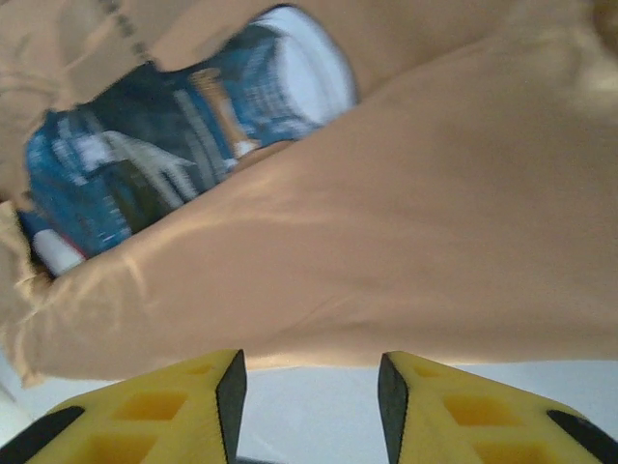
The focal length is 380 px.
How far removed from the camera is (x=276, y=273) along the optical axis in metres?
0.186

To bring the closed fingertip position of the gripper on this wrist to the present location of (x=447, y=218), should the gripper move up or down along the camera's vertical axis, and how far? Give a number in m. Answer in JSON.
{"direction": "up", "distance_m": 0.038}

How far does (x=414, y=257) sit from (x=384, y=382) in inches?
2.66

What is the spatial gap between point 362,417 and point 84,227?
213 millimetres

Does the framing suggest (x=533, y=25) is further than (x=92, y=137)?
No

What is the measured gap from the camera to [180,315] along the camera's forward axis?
24.6 cm

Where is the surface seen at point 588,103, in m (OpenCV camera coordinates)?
(0.075, -0.034, 0.100)

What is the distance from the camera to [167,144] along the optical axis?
0.587 ft

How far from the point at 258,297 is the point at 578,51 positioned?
0.164m

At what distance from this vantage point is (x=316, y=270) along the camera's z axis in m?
0.173

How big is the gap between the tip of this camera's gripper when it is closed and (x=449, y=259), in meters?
0.073

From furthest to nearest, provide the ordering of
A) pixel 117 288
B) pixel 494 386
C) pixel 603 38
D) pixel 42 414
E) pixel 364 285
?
pixel 42 414
pixel 117 288
pixel 364 285
pixel 603 38
pixel 494 386

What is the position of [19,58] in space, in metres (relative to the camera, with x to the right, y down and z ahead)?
(-0.154, -0.093, 0.201)

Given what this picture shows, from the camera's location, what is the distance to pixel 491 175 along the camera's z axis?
12.0cm

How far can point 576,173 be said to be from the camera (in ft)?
0.357

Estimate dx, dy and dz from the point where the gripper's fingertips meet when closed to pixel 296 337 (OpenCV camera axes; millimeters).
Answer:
(-7, 23, 109)

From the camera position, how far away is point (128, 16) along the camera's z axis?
0.512ft

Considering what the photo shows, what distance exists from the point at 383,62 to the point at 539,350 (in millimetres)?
118

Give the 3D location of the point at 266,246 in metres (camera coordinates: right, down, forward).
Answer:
(-0.019, 0.007, 0.181)

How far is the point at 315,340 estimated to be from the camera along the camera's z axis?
19.7cm

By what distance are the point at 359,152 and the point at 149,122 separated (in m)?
0.104

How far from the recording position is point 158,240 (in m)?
0.217

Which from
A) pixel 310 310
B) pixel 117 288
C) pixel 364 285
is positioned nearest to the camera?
pixel 364 285

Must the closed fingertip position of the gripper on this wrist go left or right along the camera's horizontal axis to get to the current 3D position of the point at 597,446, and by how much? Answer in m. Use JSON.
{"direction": "right", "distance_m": 0.040}

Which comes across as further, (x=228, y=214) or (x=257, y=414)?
(x=257, y=414)

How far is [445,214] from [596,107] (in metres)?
0.051
